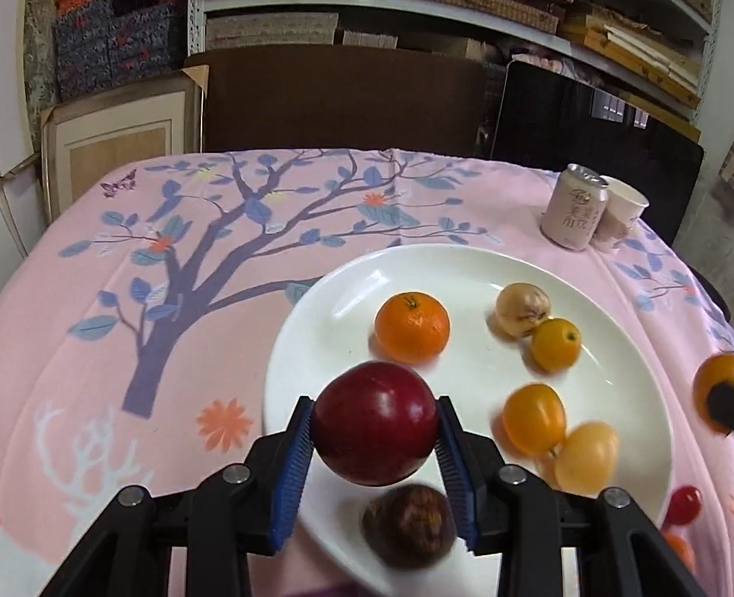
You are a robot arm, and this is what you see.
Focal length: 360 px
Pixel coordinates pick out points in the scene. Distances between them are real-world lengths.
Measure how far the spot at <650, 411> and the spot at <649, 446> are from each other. Estimated: 1.1 in.
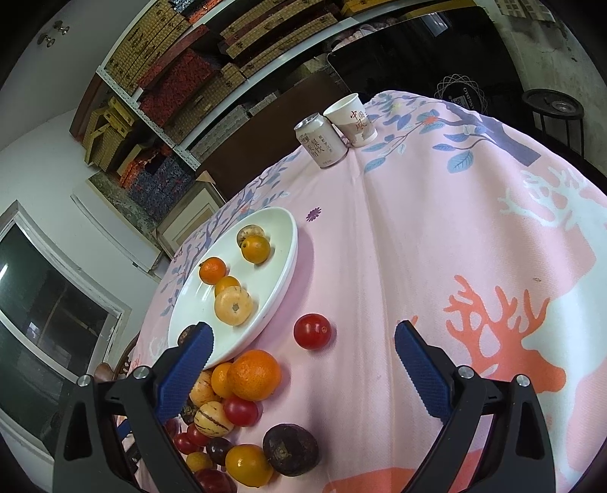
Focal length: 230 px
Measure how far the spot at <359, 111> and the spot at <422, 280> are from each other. Estimated: 12.1 in.
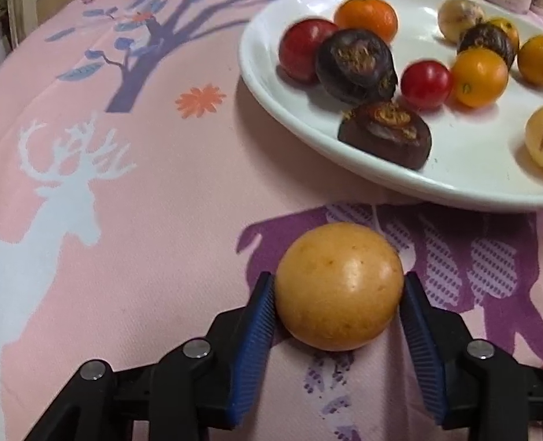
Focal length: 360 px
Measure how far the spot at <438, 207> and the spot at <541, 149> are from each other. Estimated: 2.4 in.
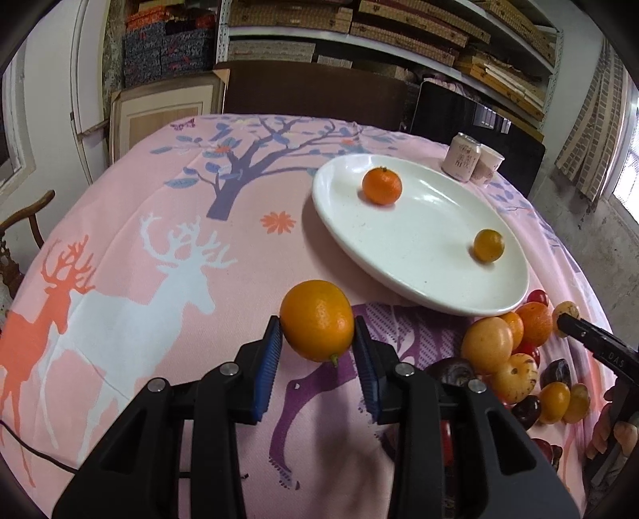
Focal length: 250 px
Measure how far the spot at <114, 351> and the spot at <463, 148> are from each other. Estimated: 22.1 in.
